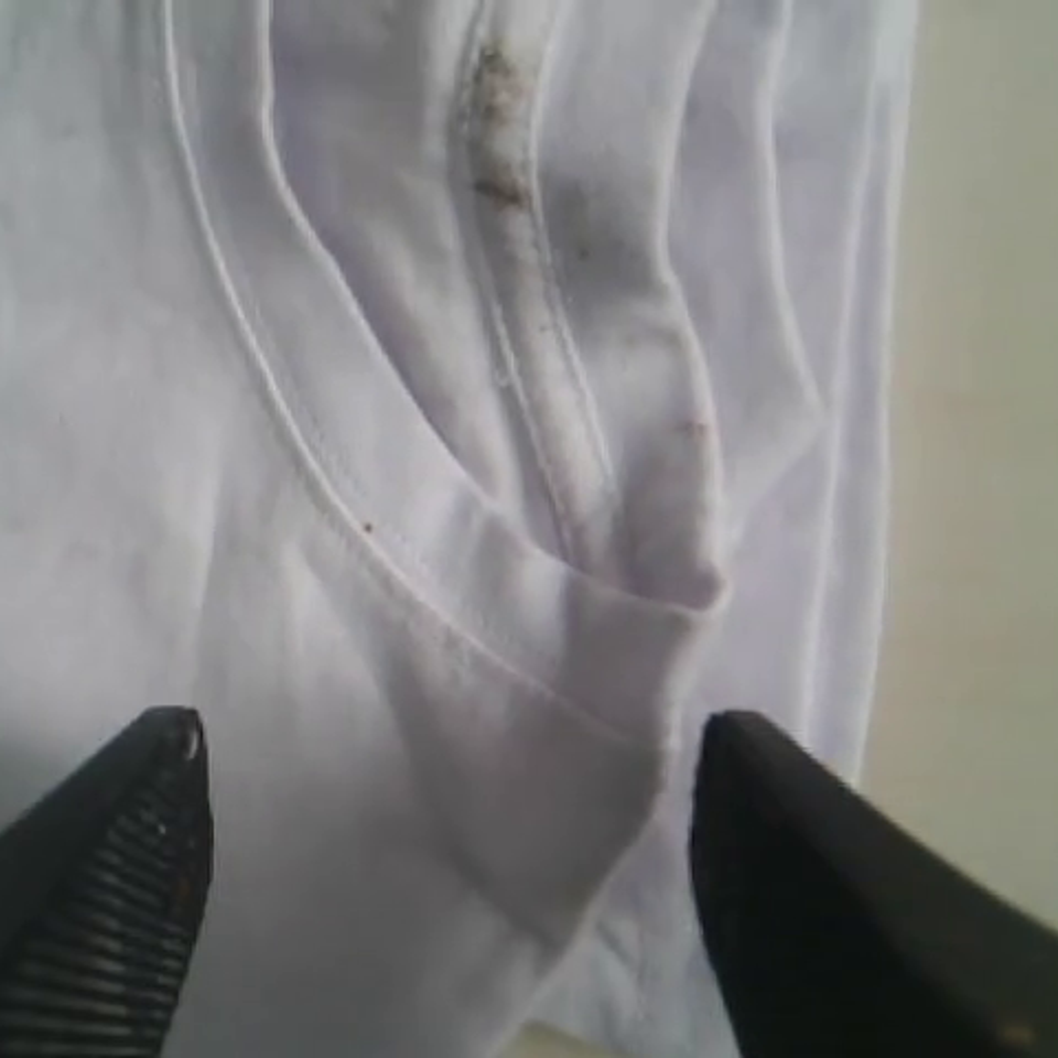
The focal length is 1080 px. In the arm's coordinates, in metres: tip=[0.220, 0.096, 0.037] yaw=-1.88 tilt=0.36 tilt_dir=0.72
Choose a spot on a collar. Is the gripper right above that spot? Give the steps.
Collar: at (413, 583)
Where the gripper would land: (524, 664)
Offset right in the picture: about -0.017 m
Offset up in the picture: about 0.010 m
Picture right, in the arm's axes = (cos(yaw), sin(yaw)) = (cos(-1.88), sin(-1.88)) = (-0.304, -0.953)
Picture up, in the arm's axes = (-sin(yaw), cos(yaw)) = (0.953, -0.304)
Move = offset right * picture right + offset up * picture up = -0.017 * (-0.304, -0.953) + 0.010 * (0.953, -0.304) = (0.015, 0.013) m
Goal = tip + move = (0.220, 0.096) + (0.015, 0.013) = (0.235, 0.109) m
Length of the move = sqrt(0.015^2 + 0.013^2) = 0.01985 m
Lined up (within 0.02 m)? 0.01985 < 0.02, so yes
